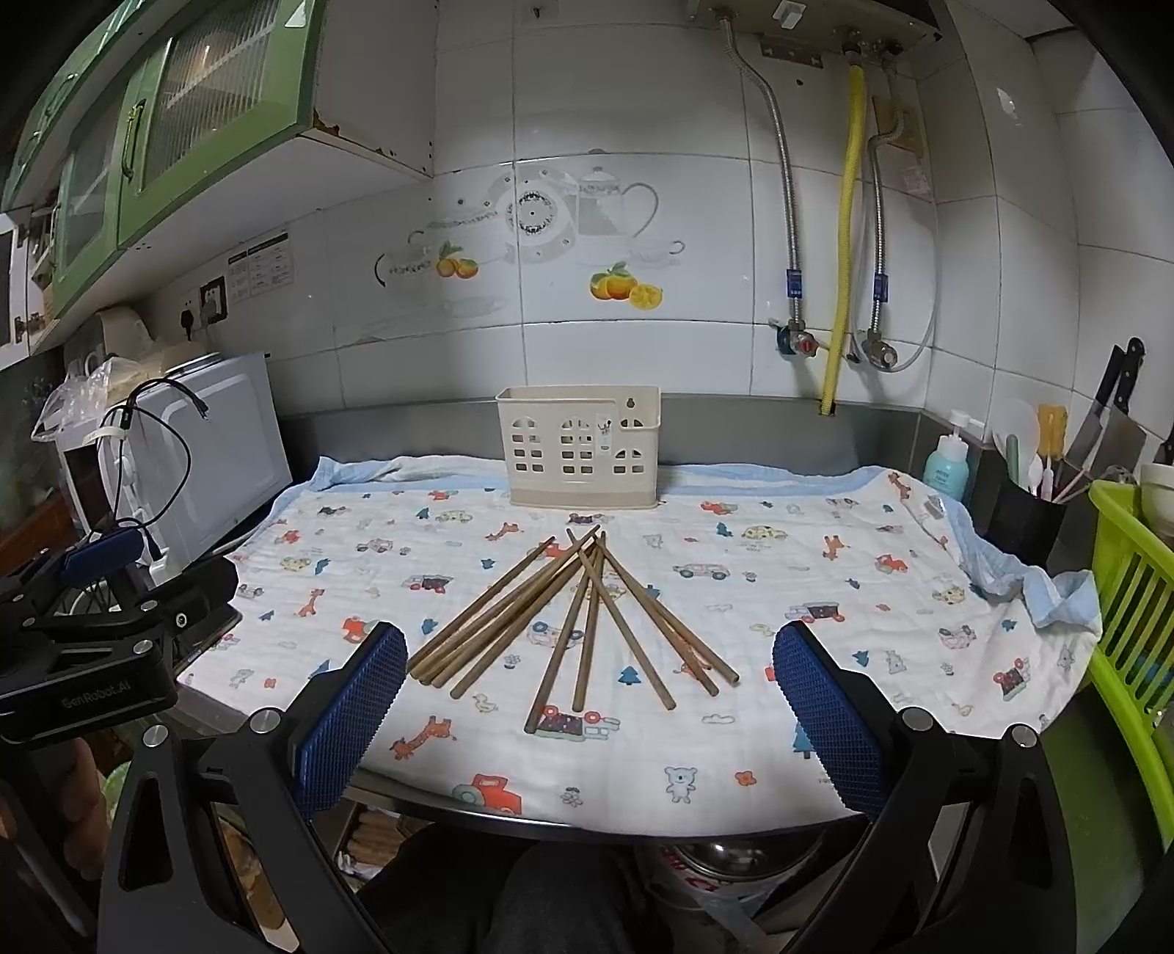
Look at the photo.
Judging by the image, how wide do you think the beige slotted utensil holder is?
~19.0 cm
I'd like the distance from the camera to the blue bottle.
~45.8 cm
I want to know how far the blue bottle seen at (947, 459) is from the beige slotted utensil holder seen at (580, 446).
~49.4 cm
